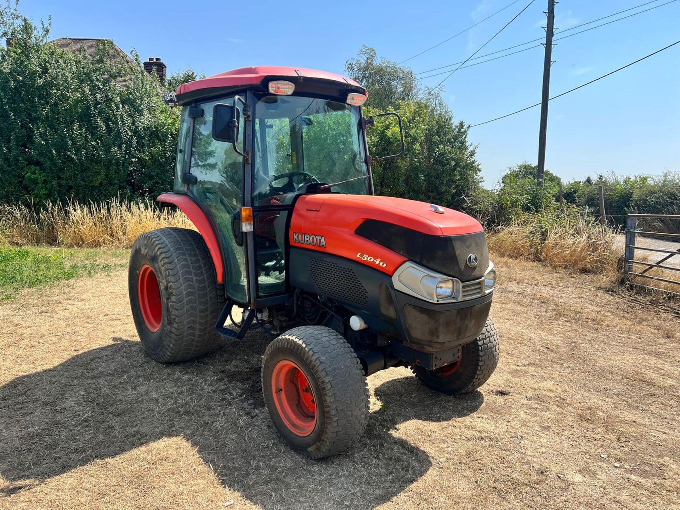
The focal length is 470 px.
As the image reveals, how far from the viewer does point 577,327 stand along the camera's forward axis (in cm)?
554

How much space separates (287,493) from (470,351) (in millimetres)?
1630

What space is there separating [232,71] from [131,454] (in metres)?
2.71

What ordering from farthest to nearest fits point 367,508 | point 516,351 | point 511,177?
point 511,177 > point 516,351 > point 367,508

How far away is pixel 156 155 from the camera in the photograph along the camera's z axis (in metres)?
11.4

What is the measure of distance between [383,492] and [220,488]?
0.90 meters

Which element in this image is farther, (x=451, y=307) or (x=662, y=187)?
(x=662, y=187)

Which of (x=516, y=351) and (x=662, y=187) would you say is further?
(x=662, y=187)

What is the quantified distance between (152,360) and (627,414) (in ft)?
12.9

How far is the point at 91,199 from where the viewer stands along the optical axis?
10961mm

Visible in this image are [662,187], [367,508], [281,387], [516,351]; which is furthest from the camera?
[662,187]

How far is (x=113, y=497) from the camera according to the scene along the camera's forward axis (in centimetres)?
250

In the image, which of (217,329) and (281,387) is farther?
(217,329)

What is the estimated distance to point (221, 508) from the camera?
2.44 metres

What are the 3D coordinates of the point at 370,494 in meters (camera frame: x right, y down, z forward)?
(0.17, 1.31, 2.55)

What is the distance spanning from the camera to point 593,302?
21.7ft

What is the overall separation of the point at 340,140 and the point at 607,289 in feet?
18.6

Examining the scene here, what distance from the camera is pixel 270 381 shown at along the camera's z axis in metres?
3.04

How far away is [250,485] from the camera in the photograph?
8.54 ft

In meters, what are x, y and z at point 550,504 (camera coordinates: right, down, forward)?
(1.14, 1.35, 2.51)

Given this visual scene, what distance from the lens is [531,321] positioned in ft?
18.8

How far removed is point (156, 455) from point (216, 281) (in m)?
1.41

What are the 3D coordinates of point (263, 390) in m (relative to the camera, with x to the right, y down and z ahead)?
(-0.50, 0.89, 3.06)
